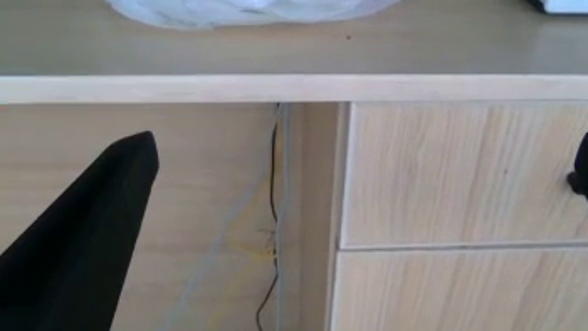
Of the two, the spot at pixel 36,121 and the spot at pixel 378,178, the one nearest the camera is the spot at pixel 378,178.
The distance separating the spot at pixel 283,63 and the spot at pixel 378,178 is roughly 10.4 centimetres.
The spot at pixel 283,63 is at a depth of 33.3 centimetres.
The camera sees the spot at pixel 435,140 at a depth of 35.4 centimetres.
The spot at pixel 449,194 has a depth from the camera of 38.5 centimetres.
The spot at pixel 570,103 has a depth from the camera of 33.9 centimetres.
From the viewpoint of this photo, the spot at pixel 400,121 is 34.5 centimetres away.
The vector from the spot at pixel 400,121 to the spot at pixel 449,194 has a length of 7.6 centimetres.
